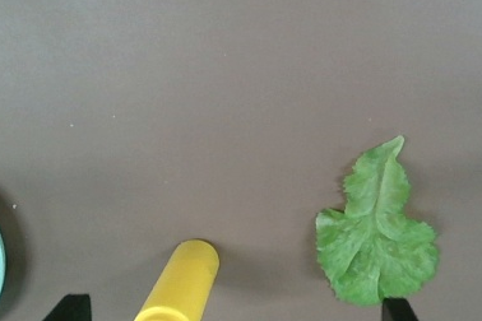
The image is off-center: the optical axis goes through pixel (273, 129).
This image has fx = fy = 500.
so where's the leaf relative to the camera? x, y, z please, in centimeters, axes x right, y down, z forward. (10.0, 12.1, 47.7)
